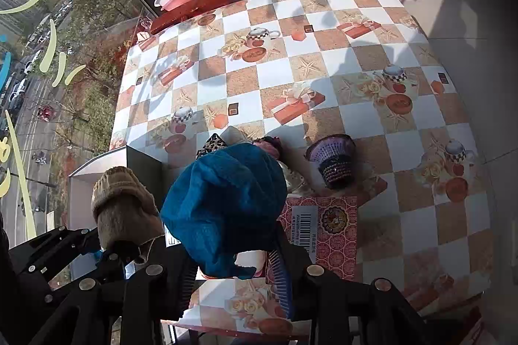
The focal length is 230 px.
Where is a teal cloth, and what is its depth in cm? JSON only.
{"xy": [223, 206], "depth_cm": 9.5}
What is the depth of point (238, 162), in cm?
10.5
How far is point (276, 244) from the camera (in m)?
0.102
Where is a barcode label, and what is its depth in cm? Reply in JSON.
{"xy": [303, 233], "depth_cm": 17.7}
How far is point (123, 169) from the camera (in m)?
0.169
